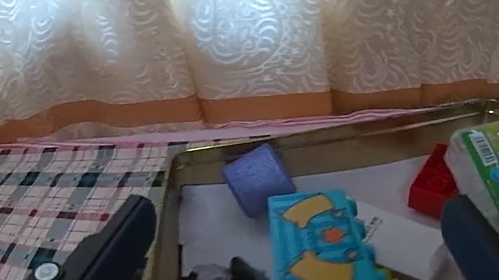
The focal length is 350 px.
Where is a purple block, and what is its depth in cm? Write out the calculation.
Position in the image: (259, 177)
Edge pixels: (234, 195), (283, 165)
Size in pixels = sqrt((283 - 234)^2 + (195 - 165)^2) = 57 px
True size: about 3.8 cm
Distance from the camera = focal length * true size / size in pixels = 350 * 3.8 / 57 = 23.3 cm
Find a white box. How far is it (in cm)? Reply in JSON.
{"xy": [403, 239], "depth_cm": 17.5}
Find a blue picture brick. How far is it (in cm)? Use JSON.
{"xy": [324, 256], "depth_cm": 12.7}
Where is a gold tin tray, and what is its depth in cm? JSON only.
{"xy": [164, 250], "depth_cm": 17.0}
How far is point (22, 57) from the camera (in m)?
0.314
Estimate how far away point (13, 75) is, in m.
0.312
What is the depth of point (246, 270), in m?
0.146
